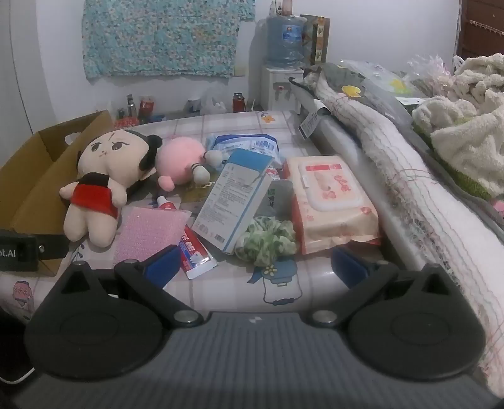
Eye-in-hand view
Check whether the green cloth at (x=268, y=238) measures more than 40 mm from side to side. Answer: Yes.
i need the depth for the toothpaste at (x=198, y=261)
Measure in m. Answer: About 0.282 m.
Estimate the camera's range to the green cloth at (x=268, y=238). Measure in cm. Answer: Looks like 27.3 cm.
